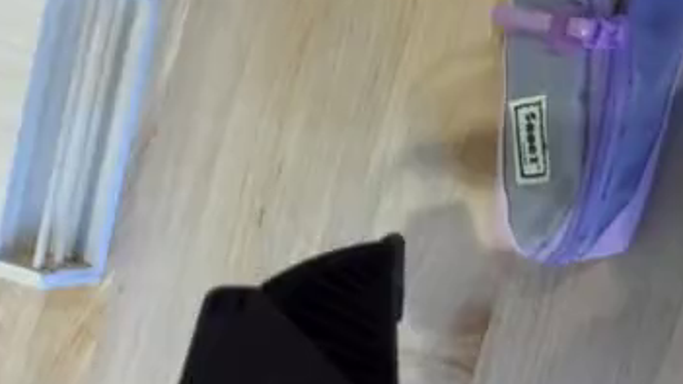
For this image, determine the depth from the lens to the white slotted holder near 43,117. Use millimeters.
The white slotted holder near 43,117 sits about 421mm away.

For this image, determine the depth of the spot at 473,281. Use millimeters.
The spot at 473,281 sits about 384mm away.

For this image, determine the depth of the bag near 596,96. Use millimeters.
The bag near 596,96 sits about 283mm away.

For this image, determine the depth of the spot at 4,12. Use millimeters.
The spot at 4,12 sits about 422mm away.

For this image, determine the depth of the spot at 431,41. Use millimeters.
The spot at 431,41 sits about 398mm away.

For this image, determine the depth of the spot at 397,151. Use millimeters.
The spot at 397,151 sits about 401mm away.

